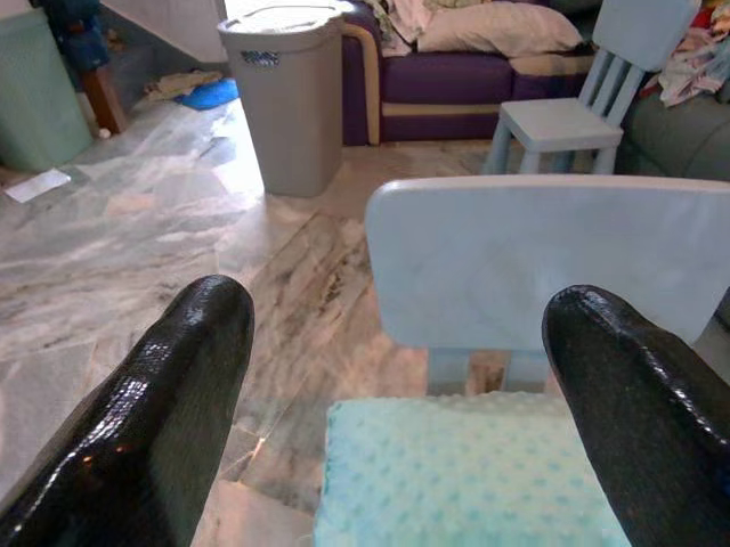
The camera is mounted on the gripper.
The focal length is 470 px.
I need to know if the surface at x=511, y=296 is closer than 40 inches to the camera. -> Yes
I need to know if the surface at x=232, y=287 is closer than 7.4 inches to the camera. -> Yes
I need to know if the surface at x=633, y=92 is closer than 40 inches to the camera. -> No
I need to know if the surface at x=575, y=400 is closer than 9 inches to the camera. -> Yes
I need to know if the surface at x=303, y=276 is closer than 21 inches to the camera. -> No
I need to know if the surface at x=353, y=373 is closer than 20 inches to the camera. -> No
